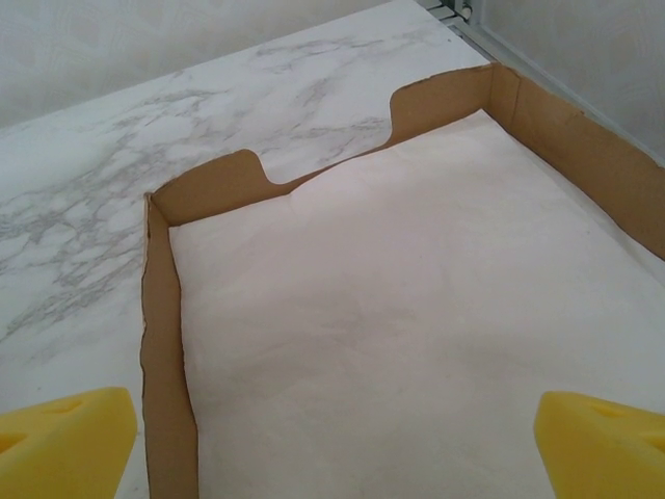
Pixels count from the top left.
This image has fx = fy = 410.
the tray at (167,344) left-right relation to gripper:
left
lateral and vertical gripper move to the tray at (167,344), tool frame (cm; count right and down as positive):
[-7.1, 3.6]
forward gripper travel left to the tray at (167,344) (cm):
7.1
